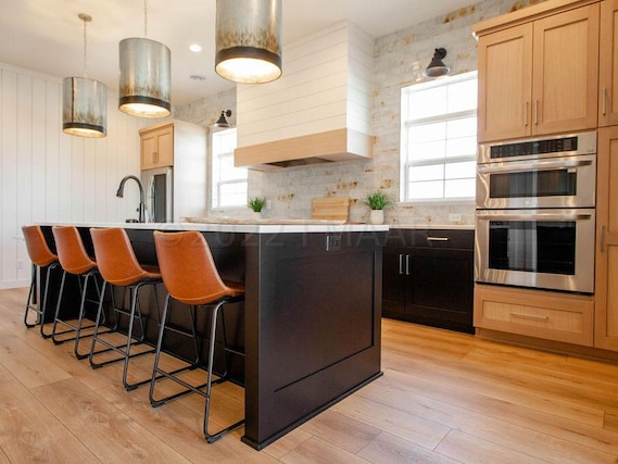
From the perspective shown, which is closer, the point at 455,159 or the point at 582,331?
the point at 582,331

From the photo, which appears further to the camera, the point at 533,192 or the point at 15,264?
the point at 15,264

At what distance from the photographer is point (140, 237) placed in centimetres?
281

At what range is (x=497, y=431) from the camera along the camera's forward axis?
1762 millimetres

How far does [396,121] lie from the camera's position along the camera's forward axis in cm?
418

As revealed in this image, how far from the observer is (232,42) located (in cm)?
216

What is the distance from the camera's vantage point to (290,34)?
4225 millimetres

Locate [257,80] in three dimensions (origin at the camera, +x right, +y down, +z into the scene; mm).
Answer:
(-342, -1002, 2502)

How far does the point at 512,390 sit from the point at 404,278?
1.50 metres

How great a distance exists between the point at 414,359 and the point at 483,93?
7.11 ft

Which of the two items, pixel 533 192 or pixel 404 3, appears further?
pixel 404 3

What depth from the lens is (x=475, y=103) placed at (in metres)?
3.80

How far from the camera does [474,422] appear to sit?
72.5 inches

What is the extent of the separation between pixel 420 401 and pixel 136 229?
2231mm

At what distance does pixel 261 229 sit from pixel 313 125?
2884 mm

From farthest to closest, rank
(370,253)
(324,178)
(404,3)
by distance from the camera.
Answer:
(324,178), (404,3), (370,253)

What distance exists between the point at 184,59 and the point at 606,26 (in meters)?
4.42

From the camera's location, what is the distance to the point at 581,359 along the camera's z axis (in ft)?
9.08

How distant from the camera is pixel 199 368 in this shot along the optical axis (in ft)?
7.85

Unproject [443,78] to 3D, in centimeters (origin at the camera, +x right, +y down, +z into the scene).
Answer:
(138, -157, 394)

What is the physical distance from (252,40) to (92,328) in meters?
2.74

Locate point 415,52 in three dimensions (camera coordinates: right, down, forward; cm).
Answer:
(112, -190, 407)

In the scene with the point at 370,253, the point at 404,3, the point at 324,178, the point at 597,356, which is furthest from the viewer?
the point at 324,178
